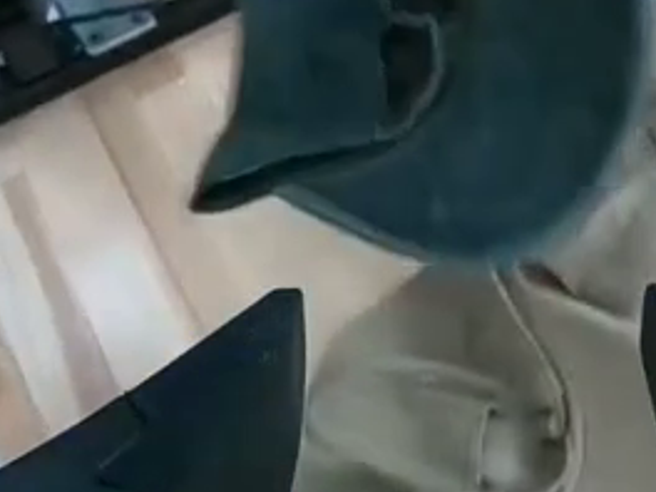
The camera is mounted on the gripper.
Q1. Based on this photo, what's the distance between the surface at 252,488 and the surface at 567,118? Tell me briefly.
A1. Approximately 10.4 inches.

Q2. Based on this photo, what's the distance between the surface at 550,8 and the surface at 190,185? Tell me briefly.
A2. Approximately 11.6 inches.

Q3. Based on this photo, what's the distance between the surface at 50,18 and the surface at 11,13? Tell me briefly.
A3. Approximately 1.6 inches.

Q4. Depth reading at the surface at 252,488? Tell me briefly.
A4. Maybe 3.2 inches.

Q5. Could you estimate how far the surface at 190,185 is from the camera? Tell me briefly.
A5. Maybe 21.0 inches.

